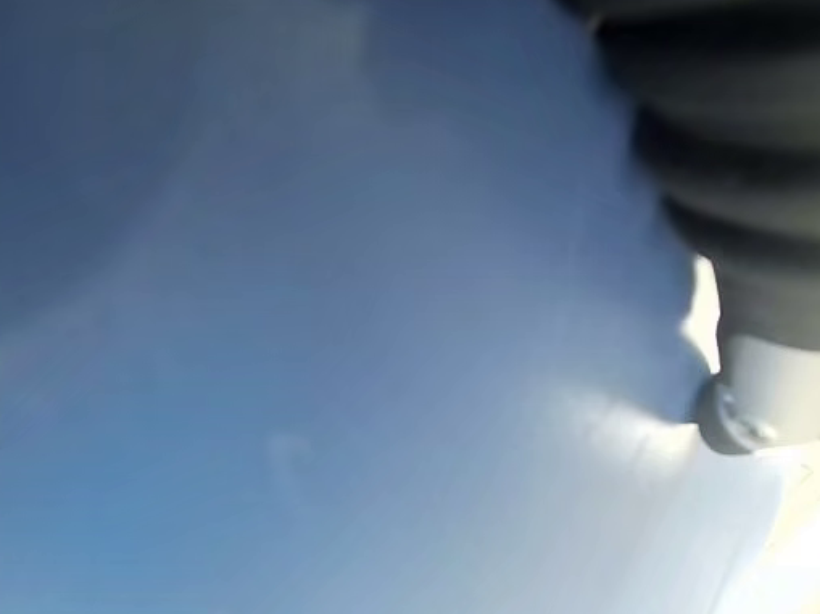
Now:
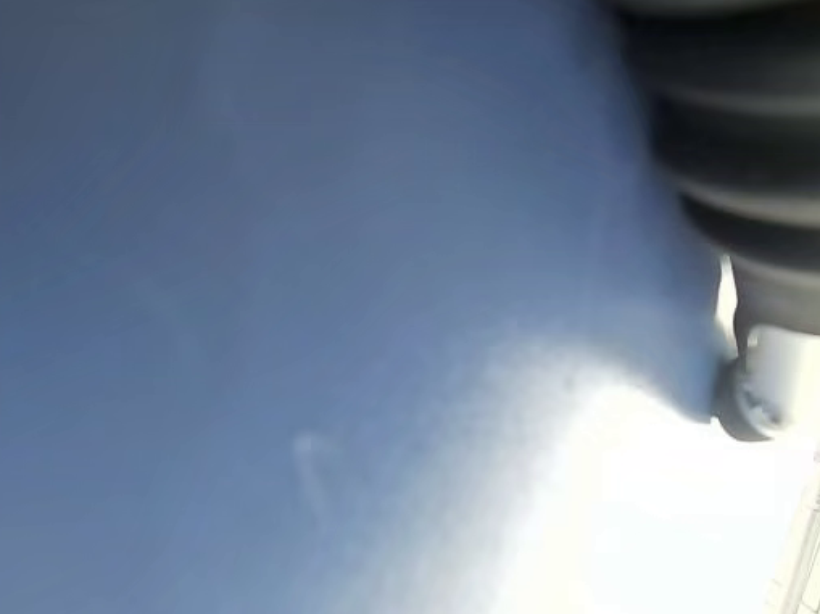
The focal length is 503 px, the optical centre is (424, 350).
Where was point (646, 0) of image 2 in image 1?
on the gripper
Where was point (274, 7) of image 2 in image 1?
out of view
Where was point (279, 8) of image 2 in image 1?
out of view
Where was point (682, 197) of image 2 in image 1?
on the gripper
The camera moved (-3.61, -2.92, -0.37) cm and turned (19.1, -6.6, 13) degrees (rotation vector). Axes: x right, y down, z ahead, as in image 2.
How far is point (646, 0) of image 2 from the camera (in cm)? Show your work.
In image 1: it moves with the camera, so can't triangulate
Depth by eye ≈ 6.2 cm
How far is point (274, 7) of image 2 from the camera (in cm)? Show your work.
In image 1: out of view, so can't triangulate
Depth by eye ≈ 5.7 cm
